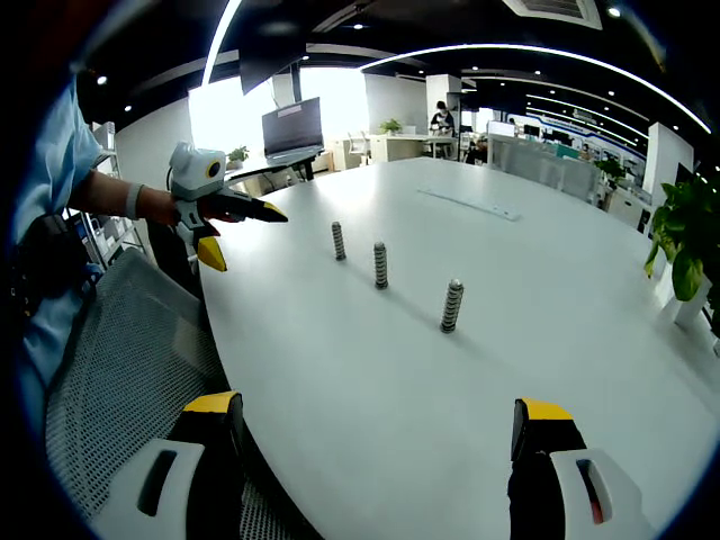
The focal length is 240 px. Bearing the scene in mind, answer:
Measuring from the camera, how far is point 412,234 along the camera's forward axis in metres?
0.406

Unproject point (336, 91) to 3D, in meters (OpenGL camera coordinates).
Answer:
(-0.578, 3.417, -3.161)

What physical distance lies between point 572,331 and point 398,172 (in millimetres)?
809

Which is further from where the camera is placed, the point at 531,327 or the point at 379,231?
the point at 379,231

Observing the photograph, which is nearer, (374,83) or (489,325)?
(489,325)

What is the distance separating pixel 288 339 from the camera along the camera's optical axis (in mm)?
238

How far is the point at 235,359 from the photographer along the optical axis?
8.52 inches

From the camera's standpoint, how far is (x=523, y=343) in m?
0.204

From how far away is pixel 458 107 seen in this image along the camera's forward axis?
8.402 ft

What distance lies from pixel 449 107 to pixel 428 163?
295.2 cm

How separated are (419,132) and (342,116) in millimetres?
1699

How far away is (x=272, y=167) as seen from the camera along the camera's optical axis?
74.6 centimetres

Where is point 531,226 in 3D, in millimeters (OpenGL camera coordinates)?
(350, 127, -419)

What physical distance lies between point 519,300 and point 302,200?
0.598 metres

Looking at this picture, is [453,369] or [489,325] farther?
[489,325]

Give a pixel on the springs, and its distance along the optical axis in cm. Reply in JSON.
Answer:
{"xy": [381, 264], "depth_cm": 27.8}

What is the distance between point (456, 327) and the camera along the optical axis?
0.766 ft

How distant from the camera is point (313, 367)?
20.9 cm
